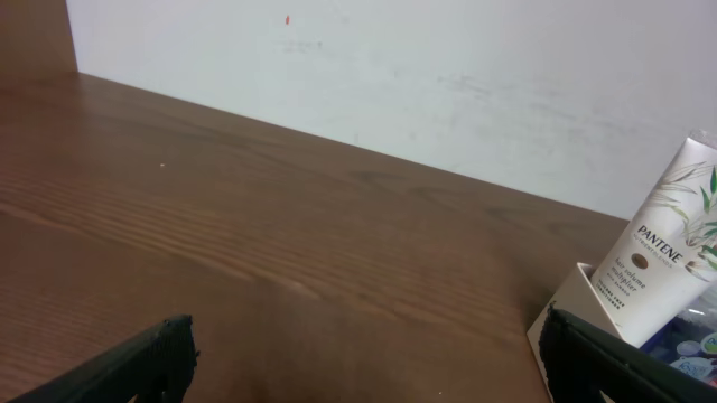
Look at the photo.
For the fingertips to be even with the Pantene tube @ x=655, y=272, the arm must advance 11.5 cm.
To line up with the Pantene tube @ x=655, y=272, the gripper must shift right.
